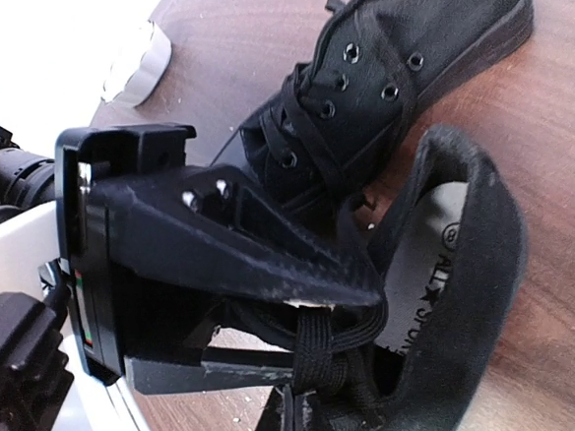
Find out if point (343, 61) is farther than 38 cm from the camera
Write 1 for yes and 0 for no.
0
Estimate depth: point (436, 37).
around 13.4 cm
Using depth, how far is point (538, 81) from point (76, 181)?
around 21.8 cm
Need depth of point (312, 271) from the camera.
around 9.1 cm
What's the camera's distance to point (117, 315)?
around 9.4 cm
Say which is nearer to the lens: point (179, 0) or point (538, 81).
point (538, 81)
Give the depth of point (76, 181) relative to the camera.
around 8.9 cm
